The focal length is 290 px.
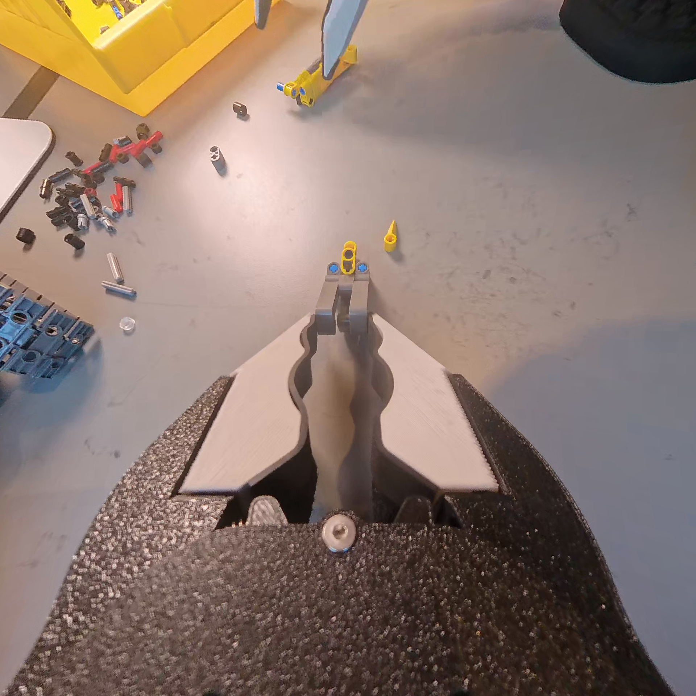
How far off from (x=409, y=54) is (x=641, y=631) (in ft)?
1.24

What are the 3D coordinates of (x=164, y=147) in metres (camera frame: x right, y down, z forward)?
(-0.147, -0.160, 0.233)

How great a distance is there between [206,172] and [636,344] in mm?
294

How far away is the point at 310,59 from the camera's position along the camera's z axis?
25.0cm

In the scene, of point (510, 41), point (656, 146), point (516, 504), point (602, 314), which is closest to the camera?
point (516, 504)

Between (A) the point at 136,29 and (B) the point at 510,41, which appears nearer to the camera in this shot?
(A) the point at 136,29

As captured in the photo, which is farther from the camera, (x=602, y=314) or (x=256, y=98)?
(x=256, y=98)

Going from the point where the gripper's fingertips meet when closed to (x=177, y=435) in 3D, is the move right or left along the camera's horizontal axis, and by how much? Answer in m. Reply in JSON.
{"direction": "left", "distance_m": 0.043}

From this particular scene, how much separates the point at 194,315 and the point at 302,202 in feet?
0.34

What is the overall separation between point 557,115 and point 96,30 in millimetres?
428

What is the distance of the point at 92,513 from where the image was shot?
0.15 meters

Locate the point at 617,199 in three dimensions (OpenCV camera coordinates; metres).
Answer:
(0.164, -0.090, 0.177)

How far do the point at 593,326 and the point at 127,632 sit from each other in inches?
8.01

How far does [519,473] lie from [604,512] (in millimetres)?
105

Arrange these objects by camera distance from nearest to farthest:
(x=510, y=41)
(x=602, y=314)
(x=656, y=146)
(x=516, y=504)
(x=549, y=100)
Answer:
(x=516, y=504) < (x=602, y=314) < (x=656, y=146) < (x=549, y=100) < (x=510, y=41)

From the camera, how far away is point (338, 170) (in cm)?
20.8

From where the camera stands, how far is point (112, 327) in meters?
0.18

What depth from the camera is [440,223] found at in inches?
7.29

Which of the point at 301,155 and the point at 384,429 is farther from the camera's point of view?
the point at 301,155

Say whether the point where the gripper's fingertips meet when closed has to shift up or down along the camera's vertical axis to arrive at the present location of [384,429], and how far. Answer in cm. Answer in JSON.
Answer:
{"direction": "down", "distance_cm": 3.6}

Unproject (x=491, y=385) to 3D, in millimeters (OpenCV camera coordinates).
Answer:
(74, 19, 150)

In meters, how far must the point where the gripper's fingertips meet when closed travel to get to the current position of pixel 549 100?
0.22

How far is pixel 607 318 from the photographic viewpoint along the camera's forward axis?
155 millimetres

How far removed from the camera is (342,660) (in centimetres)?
3.9

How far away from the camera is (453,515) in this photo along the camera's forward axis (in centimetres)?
6.1

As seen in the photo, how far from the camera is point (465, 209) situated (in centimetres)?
18.6

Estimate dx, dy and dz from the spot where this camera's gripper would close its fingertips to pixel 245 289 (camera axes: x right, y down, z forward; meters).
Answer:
(-0.064, -0.022, 0.031)
